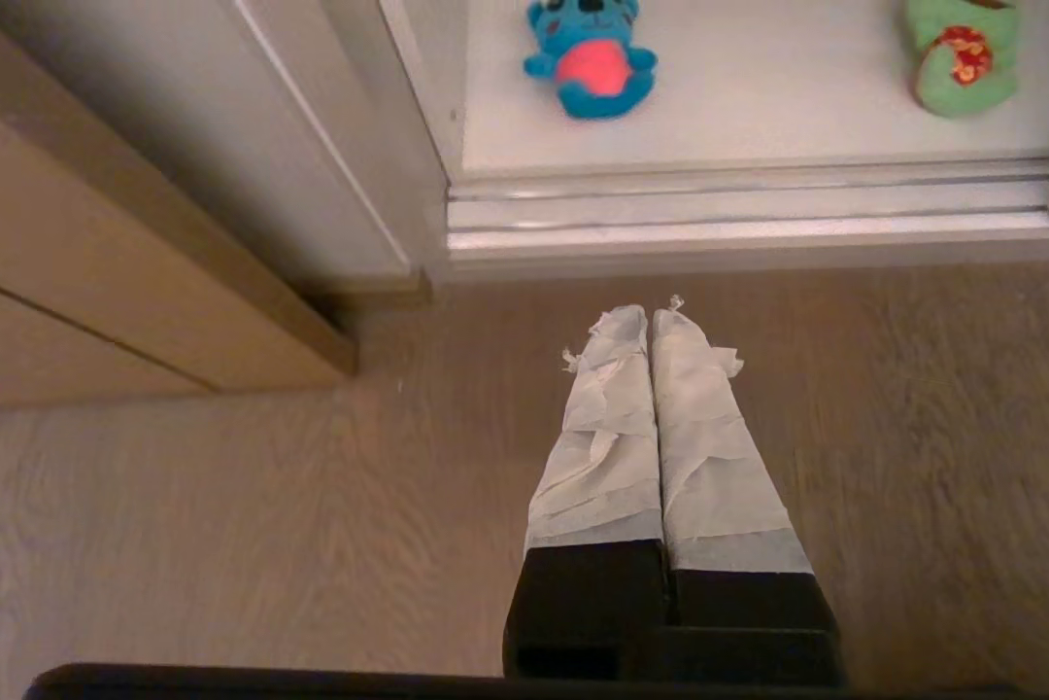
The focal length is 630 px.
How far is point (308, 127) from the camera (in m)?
0.485
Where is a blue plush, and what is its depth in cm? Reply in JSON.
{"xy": [583, 27], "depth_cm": 70.0}
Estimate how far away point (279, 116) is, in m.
0.468
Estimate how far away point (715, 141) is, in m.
0.744
